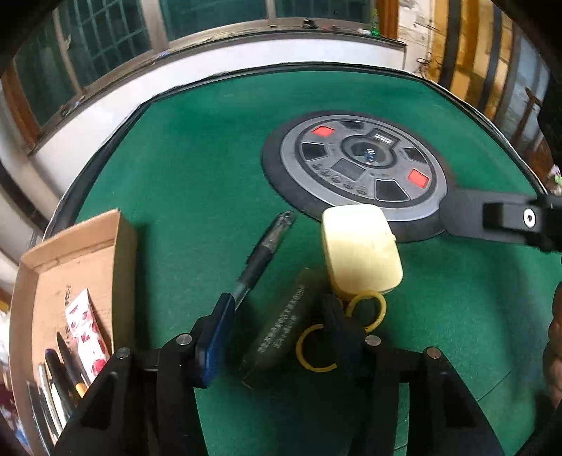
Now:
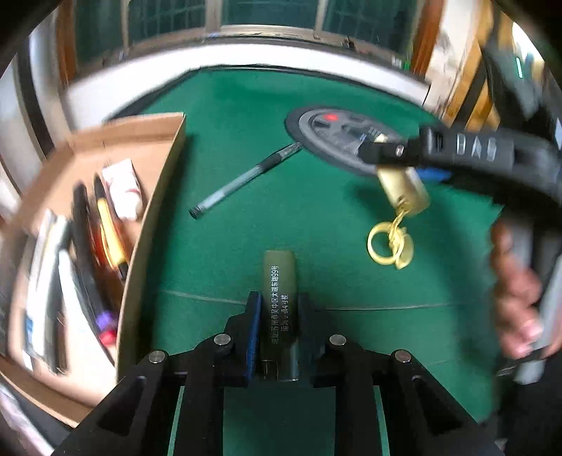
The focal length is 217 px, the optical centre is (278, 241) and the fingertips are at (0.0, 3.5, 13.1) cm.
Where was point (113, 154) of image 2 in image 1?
[71, 275]
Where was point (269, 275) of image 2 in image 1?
out of view
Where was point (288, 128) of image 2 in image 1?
[270, 175]
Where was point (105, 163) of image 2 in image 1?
[65, 295]
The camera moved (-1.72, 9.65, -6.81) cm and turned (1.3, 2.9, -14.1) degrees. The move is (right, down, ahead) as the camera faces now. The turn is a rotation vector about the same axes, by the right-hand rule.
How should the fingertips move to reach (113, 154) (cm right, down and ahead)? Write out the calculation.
Match in image 1: (71, 275)
Lens distortion: too large to triangulate
Depth by eye ≈ 20.2 cm
Right of the camera ≈ -21.1 cm
Down from the camera ≈ -11.3 cm
From the fingertips = (right, down, depth) − fingertips = (-21.1, -11.3, 20.2) − (0.0, 3.5, 13.1) = (-21.1, -14.8, 7.1) cm
Between the fingers? no
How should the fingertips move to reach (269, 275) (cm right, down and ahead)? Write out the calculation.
Match in image 1: out of view, so can't triangulate
Depth by eye ≈ 12.9 cm
Right of the camera = (x − centre x) × depth / focal length = (269 − 278) × 12.9 / 217 = -0.5 cm
Down from the camera = (y − centre y) × depth / focal length = (275 − 241) × 12.9 / 217 = 2.0 cm
From the fingertips = (right, down, depth) − fingertips = (-0.5, 2.0, 12.9) − (0.0, 3.5, 13.1) = (-0.5, -1.5, -0.2) cm
Between the fingers? maybe
